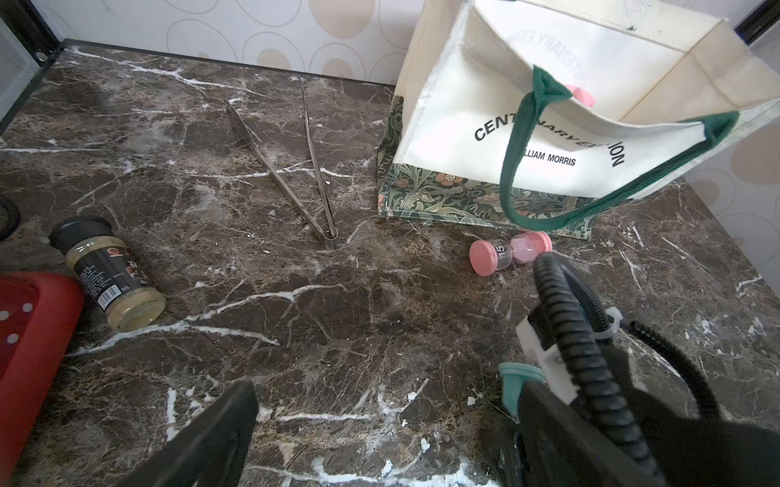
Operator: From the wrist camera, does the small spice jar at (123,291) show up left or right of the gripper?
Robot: For alignment with the small spice jar at (123,291), the direction of travel is left.
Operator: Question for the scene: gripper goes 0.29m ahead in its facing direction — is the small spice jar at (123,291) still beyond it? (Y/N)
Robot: N
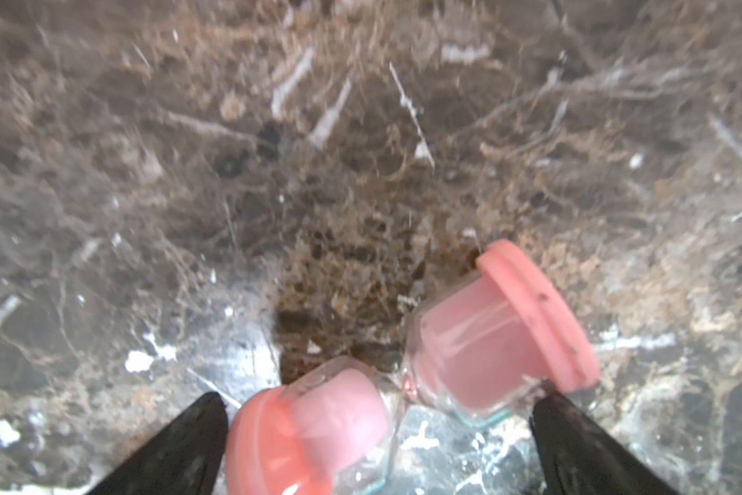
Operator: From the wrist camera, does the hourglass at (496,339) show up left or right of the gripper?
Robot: For alignment with the hourglass at (496,339), the direction of travel is right.
